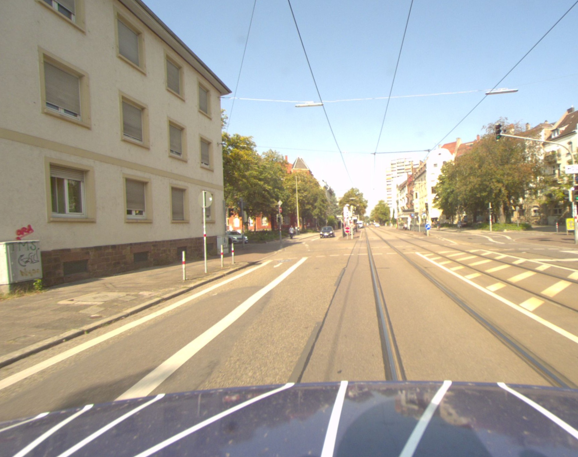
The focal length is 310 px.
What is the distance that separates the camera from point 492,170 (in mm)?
30834

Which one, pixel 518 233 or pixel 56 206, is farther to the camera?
pixel 518 233

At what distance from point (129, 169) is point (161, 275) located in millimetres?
4125

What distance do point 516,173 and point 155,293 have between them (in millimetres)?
36639

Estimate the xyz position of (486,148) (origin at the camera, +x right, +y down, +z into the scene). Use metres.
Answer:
(24.84, -9.94, 34.16)

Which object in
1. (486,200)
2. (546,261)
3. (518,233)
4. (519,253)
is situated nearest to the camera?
(546,261)

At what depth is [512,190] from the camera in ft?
106

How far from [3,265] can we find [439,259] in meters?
13.2

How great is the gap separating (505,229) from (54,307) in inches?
1412

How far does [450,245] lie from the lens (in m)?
17.3

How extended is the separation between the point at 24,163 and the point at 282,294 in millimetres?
7487

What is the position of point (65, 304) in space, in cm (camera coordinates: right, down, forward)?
(-497, 175, 816)

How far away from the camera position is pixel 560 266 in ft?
27.6

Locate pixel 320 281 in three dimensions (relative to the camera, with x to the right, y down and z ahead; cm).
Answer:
(105, 158, 913)

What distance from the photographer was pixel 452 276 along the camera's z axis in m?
8.20

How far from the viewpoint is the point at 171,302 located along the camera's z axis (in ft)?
27.4

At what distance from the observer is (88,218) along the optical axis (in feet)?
36.4

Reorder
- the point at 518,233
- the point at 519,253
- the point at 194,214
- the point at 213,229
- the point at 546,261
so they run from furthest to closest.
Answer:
the point at 518,233, the point at 213,229, the point at 194,214, the point at 519,253, the point at 546,261

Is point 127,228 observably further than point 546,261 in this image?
Yes

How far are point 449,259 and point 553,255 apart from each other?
430 cm

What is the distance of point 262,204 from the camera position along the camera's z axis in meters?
39.5

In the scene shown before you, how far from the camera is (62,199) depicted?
10496 mm

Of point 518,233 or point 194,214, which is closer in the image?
point 194,214
